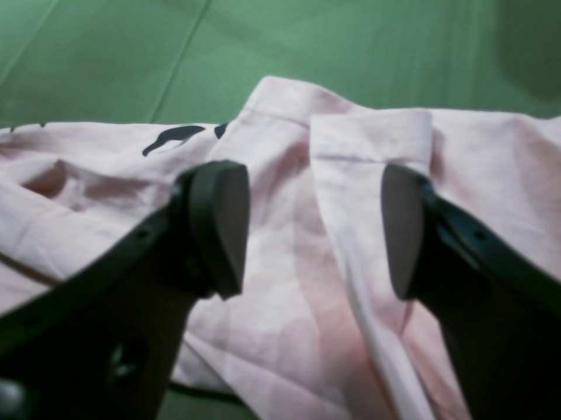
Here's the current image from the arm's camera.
> Depth to pixel x=416, y=287, please. Round it. Spell it out.
nine centimetres
> From where the camera stands, is pixel x=321, y=60 or pixel x=51, y=24 closer?
pixel x=321, y=60
> How much distance separates the camera from pixel x=191, y=260? Round it. Spell it out.
nine centimetres
> How far is pixel x=51, y=24 away from pixel x=191, y=260? Round it. Spell it out.
forty-six centimetres
